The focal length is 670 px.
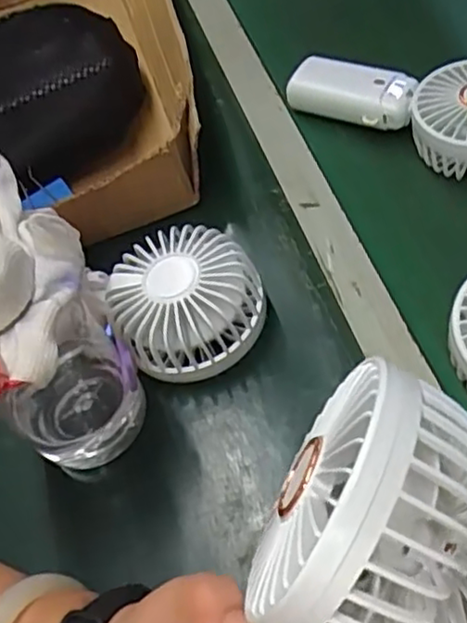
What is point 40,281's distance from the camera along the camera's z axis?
0.279 meters

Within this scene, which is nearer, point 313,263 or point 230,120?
point 313,263

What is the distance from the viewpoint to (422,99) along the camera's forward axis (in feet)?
1.472

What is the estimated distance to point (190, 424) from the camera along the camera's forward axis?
37.8cm

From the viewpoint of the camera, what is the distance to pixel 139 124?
0.485m

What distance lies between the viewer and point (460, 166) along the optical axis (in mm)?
441

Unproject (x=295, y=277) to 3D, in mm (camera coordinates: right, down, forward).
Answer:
(38, -21, 410)

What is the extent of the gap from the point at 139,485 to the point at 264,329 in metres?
0.113

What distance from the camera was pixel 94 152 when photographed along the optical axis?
1.533ft

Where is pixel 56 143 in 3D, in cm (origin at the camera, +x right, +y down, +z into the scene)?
(-11.4, -11.0, 45.0)

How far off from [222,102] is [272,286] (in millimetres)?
172

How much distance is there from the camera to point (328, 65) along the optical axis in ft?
1.615

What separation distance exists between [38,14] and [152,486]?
339 mm

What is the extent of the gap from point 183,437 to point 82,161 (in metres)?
0.213

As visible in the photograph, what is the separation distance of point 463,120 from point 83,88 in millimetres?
258

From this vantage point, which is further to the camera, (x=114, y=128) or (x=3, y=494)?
(x=114, y=128)

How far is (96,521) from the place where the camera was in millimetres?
355

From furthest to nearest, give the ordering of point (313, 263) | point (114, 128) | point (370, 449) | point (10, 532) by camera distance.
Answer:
1. point (114, 128)
2. point (313, 263)
3. point (10, 532)
4. point (370, 449)

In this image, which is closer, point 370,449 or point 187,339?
point 370,449

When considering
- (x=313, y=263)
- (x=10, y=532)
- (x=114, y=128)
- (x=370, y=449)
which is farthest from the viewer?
(x=114, y=128)

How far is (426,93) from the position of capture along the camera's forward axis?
1.468 feet

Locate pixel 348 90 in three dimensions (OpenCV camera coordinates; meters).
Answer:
(0.082, -0.157, 0.467)

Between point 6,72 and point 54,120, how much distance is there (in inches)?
2.15
